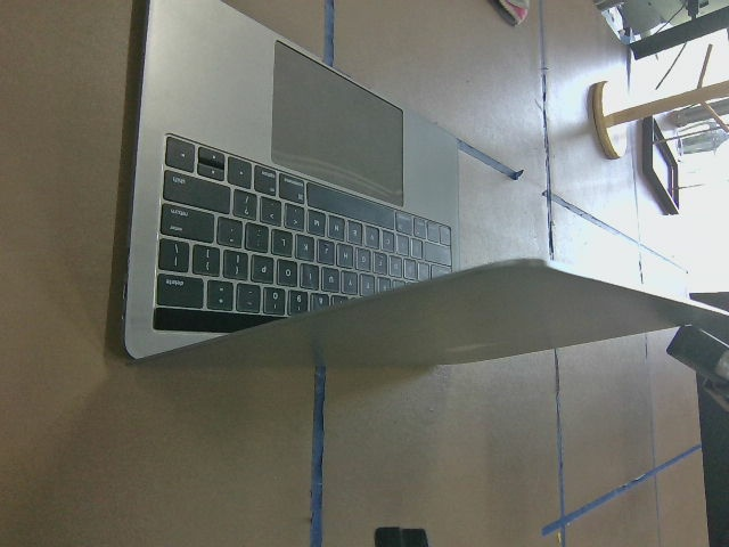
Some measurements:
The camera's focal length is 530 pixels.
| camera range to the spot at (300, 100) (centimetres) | 36 |
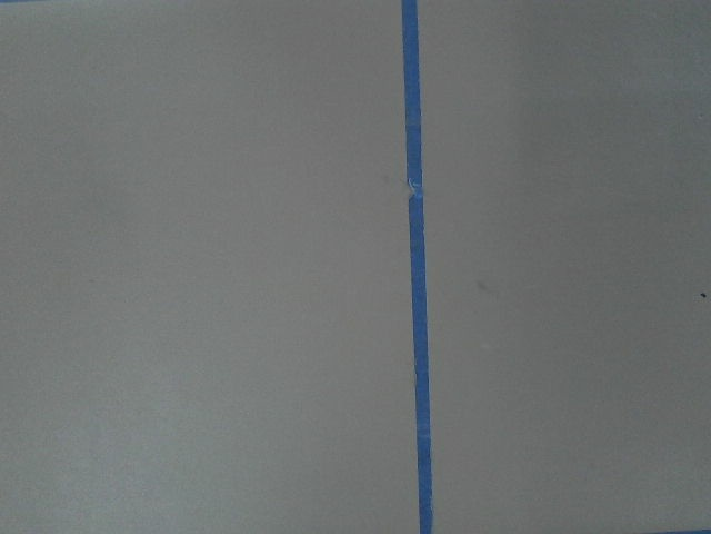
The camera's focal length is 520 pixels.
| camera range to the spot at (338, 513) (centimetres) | 38 |
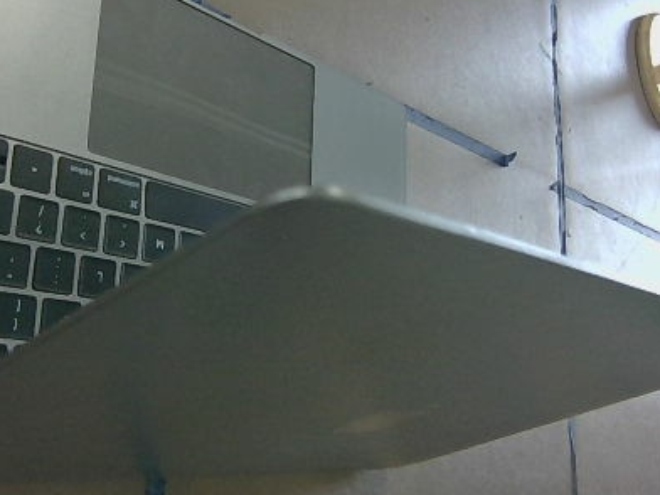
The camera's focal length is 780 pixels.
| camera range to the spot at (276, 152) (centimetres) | 40 |
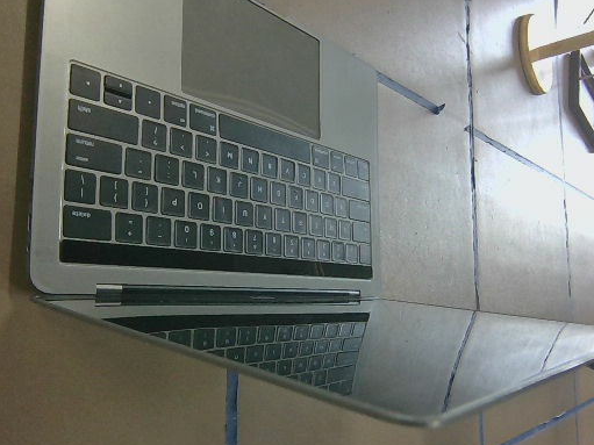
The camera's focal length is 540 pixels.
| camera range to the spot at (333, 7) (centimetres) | 48 |
